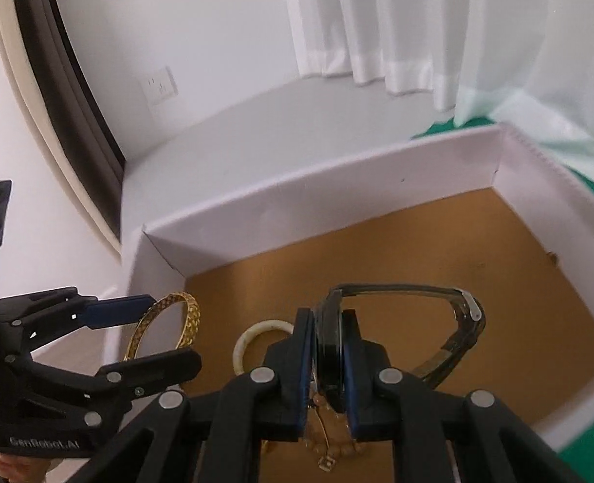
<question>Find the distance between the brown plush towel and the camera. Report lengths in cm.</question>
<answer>I'd need a view that shows the brown plush towel, and this one doesn't.</answer>
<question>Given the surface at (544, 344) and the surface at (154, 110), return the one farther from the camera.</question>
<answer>My answer is the surface at (154, 110).</answer>
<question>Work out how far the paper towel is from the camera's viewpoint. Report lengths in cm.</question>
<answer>I'd need a view that shows the paper towel, and this one doesn't.</answer>
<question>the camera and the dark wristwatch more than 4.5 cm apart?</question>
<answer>Yes</answer>
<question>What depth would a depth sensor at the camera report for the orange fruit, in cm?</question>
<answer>This photo doesn't show any orange fruit.</answer>
